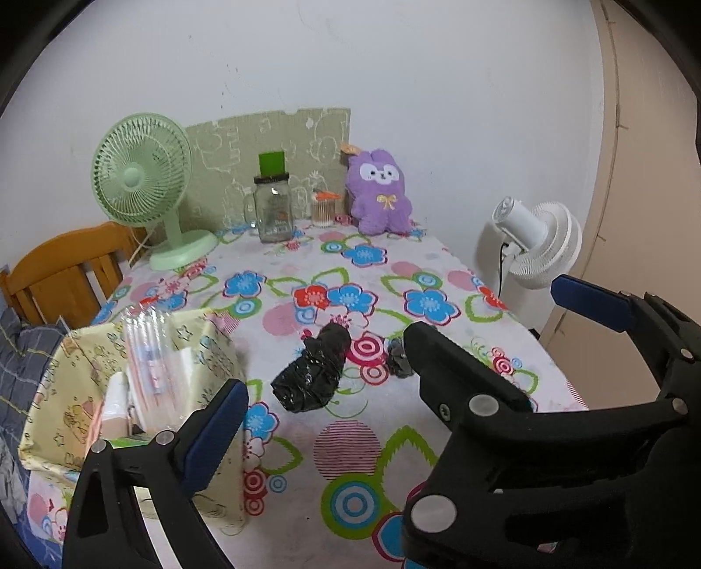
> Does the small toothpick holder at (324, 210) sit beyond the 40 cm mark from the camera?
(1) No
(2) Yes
2
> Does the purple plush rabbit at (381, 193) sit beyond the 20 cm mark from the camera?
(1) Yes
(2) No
1
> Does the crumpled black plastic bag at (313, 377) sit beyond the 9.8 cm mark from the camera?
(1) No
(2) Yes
2
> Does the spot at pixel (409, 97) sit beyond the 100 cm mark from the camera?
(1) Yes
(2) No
2
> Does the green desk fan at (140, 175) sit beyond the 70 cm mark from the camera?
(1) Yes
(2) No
2
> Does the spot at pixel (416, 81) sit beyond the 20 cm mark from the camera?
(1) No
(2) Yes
2
